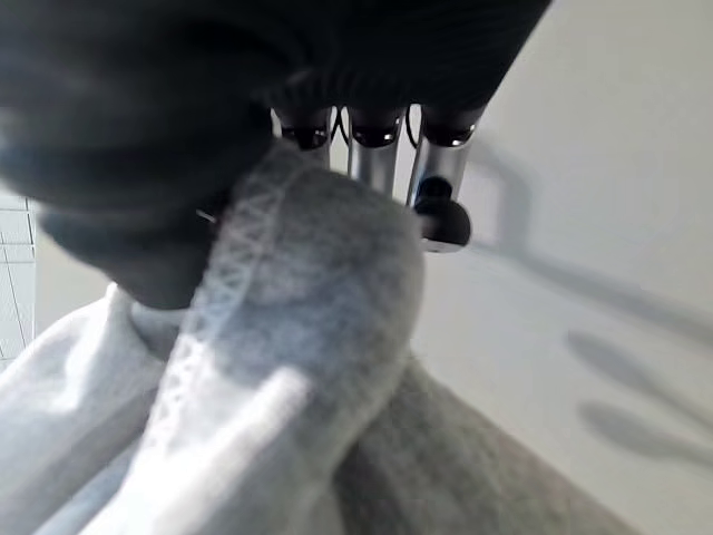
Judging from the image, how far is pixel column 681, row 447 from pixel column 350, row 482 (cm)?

approximately 41.1 centimeters

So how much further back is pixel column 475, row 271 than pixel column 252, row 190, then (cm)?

approximately 30.8 centimeters

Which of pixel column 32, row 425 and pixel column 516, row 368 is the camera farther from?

pixel column 516, row 368

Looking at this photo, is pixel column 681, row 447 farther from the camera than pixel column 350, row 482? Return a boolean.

true

